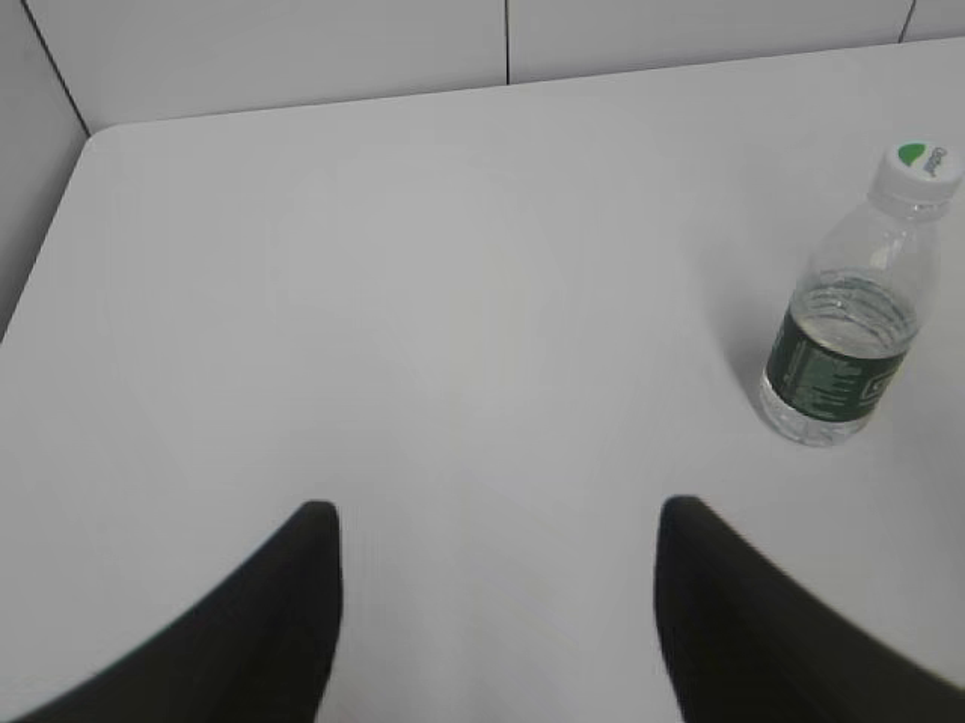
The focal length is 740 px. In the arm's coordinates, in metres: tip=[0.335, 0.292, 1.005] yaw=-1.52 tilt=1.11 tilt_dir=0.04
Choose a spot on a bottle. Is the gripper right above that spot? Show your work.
Bottle: pixel (845, 339)
Spot straight below the gripper: below the image
Error right in the image ≈ 0.171 m
Error up in the image ≈ 0.185 m
Image right, in the arm's axes = (cos(yaw), sin(yaw)) = (cos(-1.52), sin(-1.52)) = (0.051, -0.999)
Image up, in the arm's axes = (-sin(yaw), cos(yaw)) = (0.999, 0.051)
Move = error right × image right + error up × image up = 0.171 × (0.051, -0.999) + 0.185 × (0.999, 0.051) = (0.194, -0.161) m
Target = tip + move = (0.335, 0.292) + (0.194, -0.161) = (0.529, 0.131) m
Length of the move = √(0.194² + (-0.161)²) = 0.252 m
Lined up (within 0.02 m)? 0.252 ≥ 0.02, so no
